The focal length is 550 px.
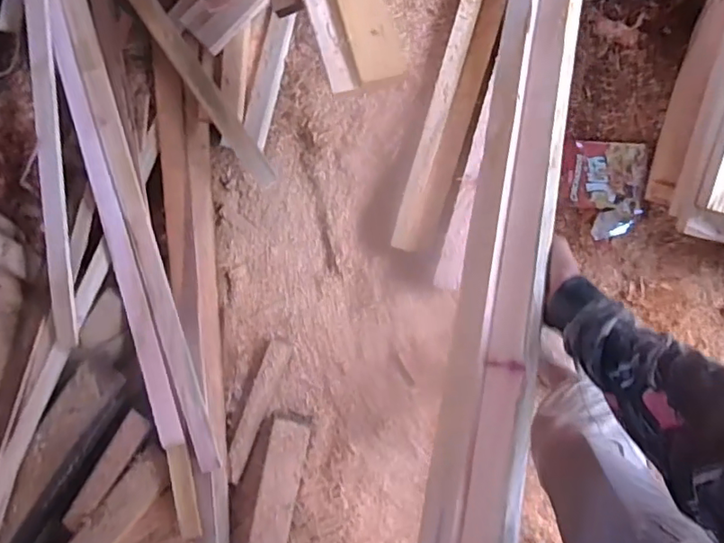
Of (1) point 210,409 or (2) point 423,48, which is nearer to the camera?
(2) point 423,48

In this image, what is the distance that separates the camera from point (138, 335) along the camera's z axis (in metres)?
1.211

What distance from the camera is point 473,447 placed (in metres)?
0.585

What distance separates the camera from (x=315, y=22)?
2.810 feet

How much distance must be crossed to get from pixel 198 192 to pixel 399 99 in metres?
0.490

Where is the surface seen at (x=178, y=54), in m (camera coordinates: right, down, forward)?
(-0.380, -0.453, 1.121)

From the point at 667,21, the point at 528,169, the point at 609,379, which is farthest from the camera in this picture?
the point at 667,21

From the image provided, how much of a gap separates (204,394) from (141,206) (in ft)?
1.426

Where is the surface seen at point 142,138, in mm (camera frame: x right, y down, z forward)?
(-476, -292, 1195)

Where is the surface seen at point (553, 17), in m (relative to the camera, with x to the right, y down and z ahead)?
(0.252, -0.334, 0.686)

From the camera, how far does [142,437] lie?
1.293m

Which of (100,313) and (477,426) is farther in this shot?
(100,313)

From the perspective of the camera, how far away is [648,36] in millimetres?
1039

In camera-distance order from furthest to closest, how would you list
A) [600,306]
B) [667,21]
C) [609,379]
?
[667,21] > [600,306] > [609,379]

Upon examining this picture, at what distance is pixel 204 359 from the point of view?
4.177ft

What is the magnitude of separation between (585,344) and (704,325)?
72.2 centimetres

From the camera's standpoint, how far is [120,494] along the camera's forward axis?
1.352m

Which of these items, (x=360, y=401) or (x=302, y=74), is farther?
(x=360, y=401)

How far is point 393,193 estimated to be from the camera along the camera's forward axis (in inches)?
47.32

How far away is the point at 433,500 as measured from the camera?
0.591 metres

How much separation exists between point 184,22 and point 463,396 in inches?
37.24

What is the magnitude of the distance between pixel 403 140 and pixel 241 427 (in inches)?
29.71

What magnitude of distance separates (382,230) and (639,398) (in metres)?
0.811
